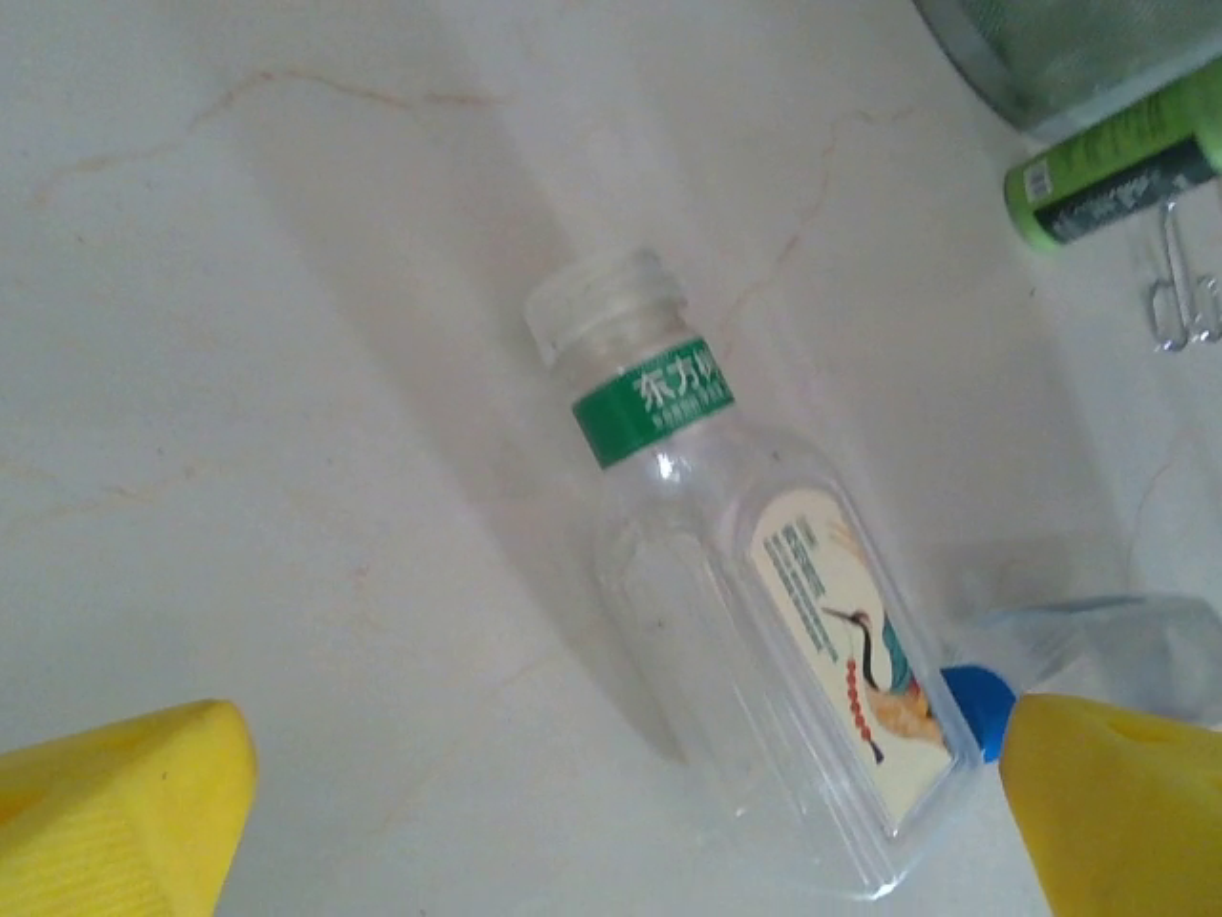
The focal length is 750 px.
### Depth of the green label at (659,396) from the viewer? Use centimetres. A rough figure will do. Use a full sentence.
The green label at (659,396) sits 18 centimetres from the camera.

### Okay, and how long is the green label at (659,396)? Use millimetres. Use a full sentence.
Measured end to end, the green label at (659,396) is approximately 36 millimetres.

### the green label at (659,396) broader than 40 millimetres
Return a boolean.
False

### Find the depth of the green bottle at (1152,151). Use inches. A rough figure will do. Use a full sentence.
The distance between the lens and the green bottle at (1152,151) is 13 inches.

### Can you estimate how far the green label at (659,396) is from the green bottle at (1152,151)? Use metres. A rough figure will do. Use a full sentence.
Measured point to point, the green bottle at (1152,151) and the green label at (659,396) are 0.31 metres apart.

